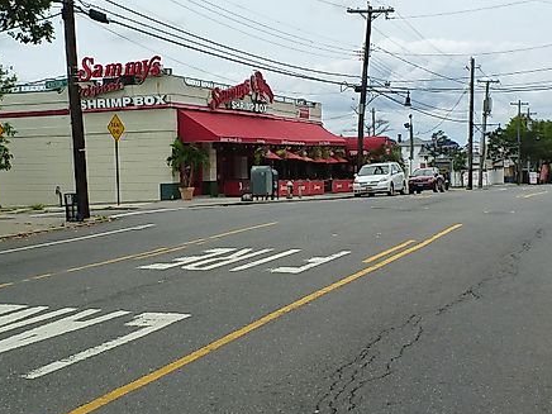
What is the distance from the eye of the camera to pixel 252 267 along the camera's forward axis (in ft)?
41.4

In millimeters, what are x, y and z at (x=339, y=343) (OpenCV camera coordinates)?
(566, 1210, 7472)

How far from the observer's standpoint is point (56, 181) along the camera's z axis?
4326 cm

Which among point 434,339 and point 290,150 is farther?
point 290,150

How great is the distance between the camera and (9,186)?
146 ft

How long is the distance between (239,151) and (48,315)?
35262 millimetres

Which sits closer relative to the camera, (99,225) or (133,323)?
(133,323)

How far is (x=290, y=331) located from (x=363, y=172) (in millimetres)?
36021

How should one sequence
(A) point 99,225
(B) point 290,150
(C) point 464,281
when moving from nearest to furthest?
(C) point 464,281, (A) point 99,225, (B) point 290,150

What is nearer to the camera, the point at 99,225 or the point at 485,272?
the point at 485,272

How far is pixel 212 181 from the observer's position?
138 feet

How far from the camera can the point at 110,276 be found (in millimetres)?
11961

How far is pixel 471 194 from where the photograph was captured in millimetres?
38445

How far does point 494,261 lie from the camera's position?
1299cm

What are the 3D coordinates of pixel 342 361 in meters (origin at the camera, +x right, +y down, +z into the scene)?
(0.54, 1.25, 6.84)

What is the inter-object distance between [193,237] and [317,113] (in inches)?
1481

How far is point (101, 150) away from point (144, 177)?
9.82ft

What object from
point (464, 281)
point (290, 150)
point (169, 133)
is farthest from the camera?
point (290, 150)

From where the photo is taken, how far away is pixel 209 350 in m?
7.23

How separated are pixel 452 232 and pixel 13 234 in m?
10.3

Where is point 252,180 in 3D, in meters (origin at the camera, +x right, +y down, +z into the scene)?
(-1.04, -1.18, 37.43)

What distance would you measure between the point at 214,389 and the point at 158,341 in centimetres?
167

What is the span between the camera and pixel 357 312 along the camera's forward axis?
895 cm
